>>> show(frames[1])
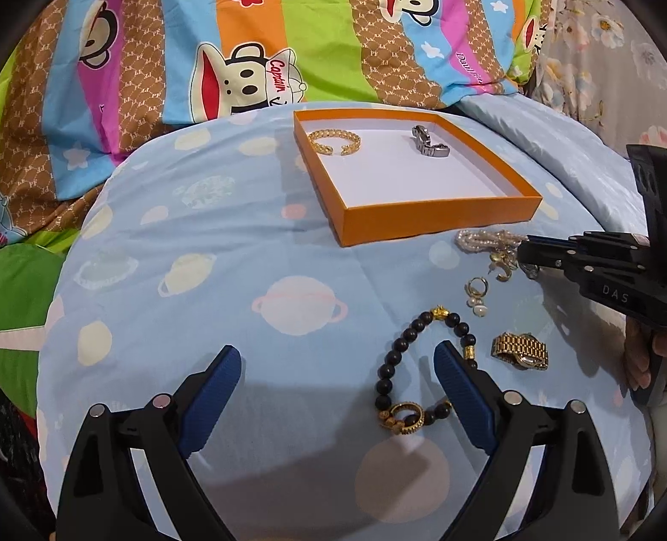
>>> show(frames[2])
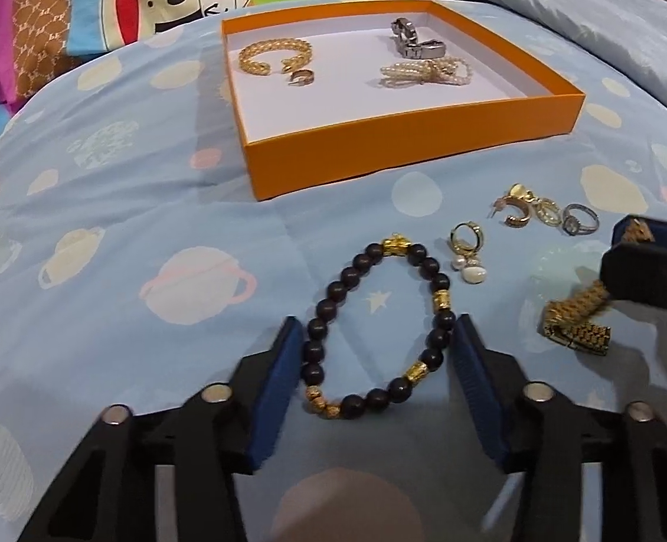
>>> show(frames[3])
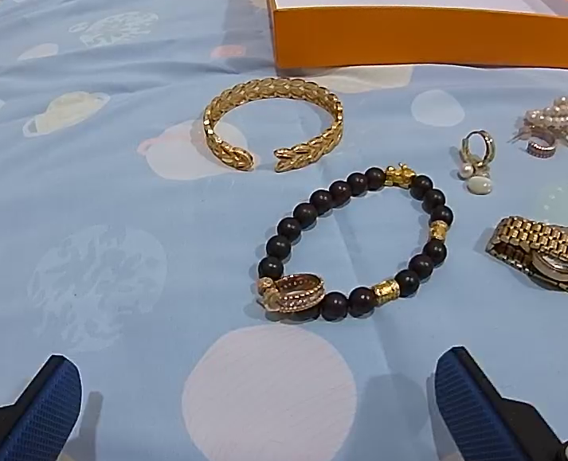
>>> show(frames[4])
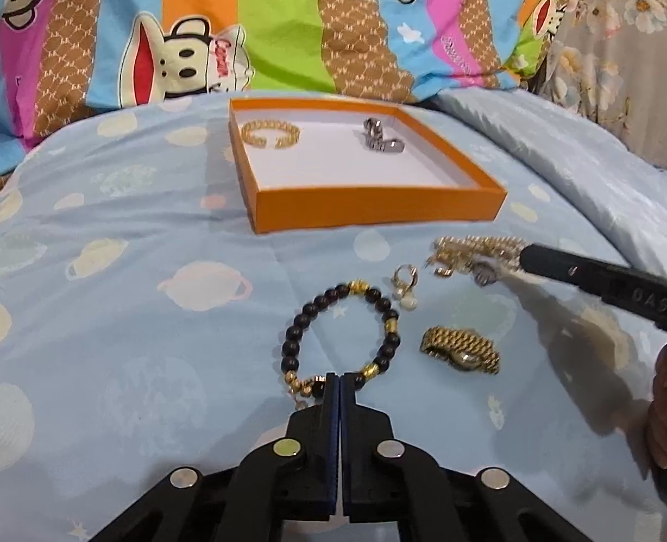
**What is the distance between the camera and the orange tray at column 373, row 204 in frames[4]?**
around 0.215 m

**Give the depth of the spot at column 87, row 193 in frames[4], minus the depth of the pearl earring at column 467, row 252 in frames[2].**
0.070 m

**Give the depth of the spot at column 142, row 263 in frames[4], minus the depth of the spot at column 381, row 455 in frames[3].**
0.059 m

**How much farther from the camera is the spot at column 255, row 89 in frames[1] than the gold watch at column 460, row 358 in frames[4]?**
0.203 m

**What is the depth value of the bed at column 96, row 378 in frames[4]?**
around 0.120 m

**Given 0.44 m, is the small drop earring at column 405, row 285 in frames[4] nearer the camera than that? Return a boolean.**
true

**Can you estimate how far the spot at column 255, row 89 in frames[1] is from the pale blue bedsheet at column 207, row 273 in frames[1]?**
around 0.377 m

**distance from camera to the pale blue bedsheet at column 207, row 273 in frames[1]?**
around 0.156 m

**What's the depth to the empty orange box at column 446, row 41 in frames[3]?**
around 0.220 m

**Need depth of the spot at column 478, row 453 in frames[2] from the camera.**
around 0.102 m

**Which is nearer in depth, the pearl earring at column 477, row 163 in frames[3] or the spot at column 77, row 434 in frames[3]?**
the spot at column 77, row 434 in frames[3]

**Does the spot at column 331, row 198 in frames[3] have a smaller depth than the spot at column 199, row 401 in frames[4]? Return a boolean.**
false

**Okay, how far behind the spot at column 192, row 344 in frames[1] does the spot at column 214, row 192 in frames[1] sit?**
around 0.083 m

